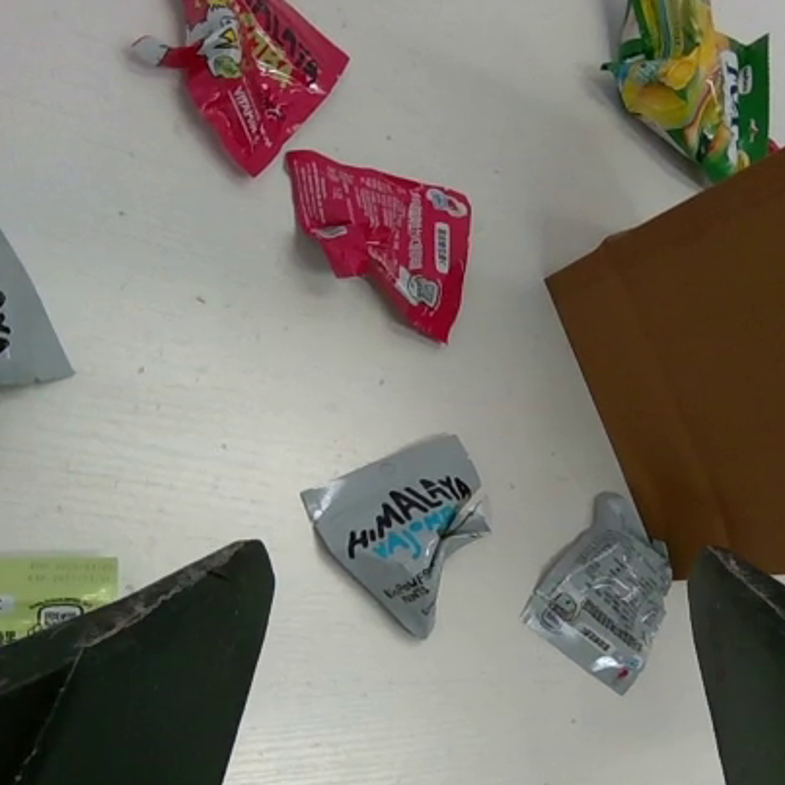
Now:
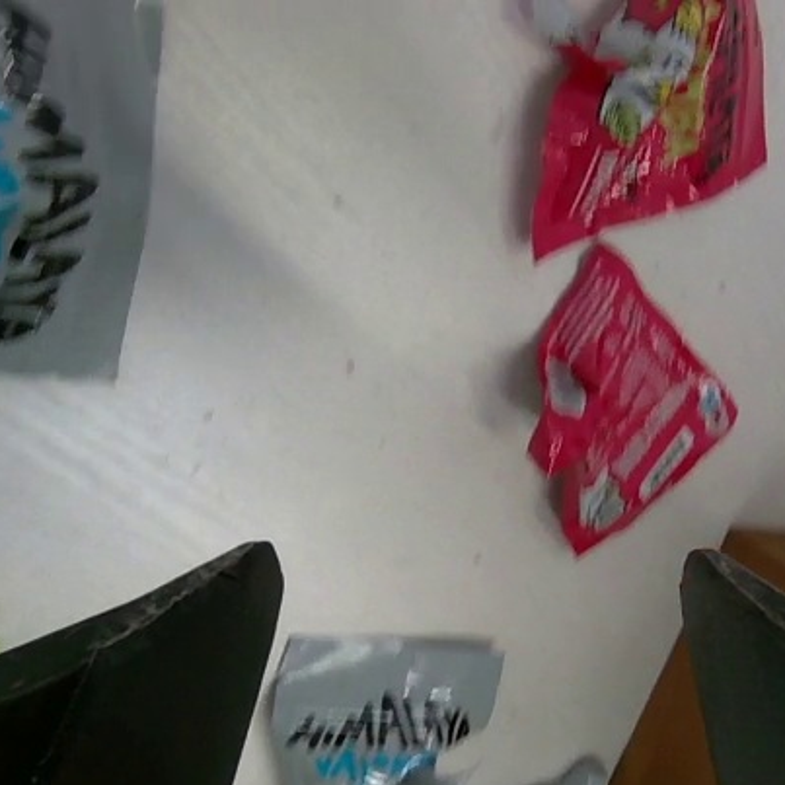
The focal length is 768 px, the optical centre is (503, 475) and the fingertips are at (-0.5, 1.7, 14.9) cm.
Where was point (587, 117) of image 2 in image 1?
[210, 81]
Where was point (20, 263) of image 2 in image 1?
out of view
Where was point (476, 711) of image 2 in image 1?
[463, 475]
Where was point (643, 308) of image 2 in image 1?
[345, 170]
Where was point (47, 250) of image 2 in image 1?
out of view
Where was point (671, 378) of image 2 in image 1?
[399, 199]
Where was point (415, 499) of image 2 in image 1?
[307, 361]
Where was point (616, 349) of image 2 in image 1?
[342, 194]
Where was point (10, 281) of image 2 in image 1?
out of view
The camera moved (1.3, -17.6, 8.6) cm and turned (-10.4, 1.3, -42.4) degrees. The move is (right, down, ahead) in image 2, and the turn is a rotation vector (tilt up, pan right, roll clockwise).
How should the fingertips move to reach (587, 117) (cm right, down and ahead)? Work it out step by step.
Same point in image 1: (210, 81)
Lens distortion: small
Without the rotation = (210, 81) rotated by (10.4, -1.3, 42.4) degrees = (597, -229)
Disparity in y = -229 − 117 = -346 px
Pixels from centre = -229 − 475 = -704 px
Depth = (focal length × move down − pixels from centre × move ahead) / disparity = (768 × (-17.6) − (-704) × 8.6) / (-346) = (-13516.8 − (-6054.4)) / (-346) = -7462.4 / (-346) = 21.6 cm
Right of the camera = (x − centre x) × depth / focal length = (587 − 503) × 21.6 / 768 = 2.4 cm
Down from the camera = (y − centre y) × depth / focal length = (117 − 475) × 21.6 / 768 = -10.1 cm
Offset = (right, down, depth) − fingertips = (2.4, -10.1, 21.6) − (-0.5, 1.7, 14.9) = (2.9, -11.8, 6.7) cm
If I closed now, would that point be between the fingertips? no
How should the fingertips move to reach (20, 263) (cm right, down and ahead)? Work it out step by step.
Same point in image 1: out of view, so can't triangulate
Depth by eye ≈ 15.8 cm
Right of the camera ≈ -10.1 cm
Down from the camera ≈ -4.4 cm
Offset = (right, down, depth) − fingertips = (-10.1, -4.4, 15.8) − (-0.5, 1.7, 14.9) = (-9.6, -6.1, 0.9) cm
If I closed now, would that point be between the fingertips? no
